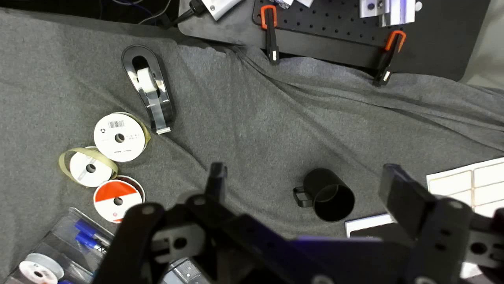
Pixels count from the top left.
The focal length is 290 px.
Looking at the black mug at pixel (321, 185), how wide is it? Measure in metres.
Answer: About 0.118 metres.
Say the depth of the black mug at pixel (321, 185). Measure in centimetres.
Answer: Approximately 58.0 centimetres.
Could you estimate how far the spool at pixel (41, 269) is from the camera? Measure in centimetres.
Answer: The spool at pixel (41, 269) sits about 58.9 centimetres away.
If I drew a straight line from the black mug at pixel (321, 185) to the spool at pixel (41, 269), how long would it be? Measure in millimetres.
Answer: Roughly 593 millimetres in a straight line.
